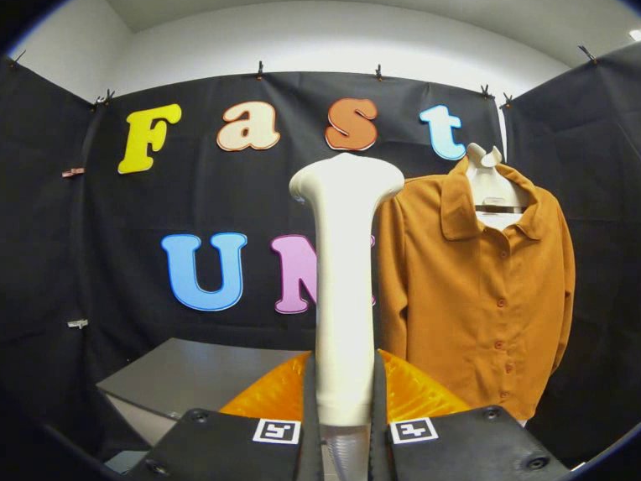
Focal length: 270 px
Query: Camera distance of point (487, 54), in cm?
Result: Its depth is about 107.3 centimeters.
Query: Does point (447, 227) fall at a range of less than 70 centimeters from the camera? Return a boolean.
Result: true
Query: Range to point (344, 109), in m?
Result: It's about 0.982 meters away.
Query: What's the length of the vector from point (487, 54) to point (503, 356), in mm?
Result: 1863 millimeters
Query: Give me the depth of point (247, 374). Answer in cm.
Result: I'd estimate 47.7 centimeters.
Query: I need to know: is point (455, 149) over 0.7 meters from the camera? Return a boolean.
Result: true
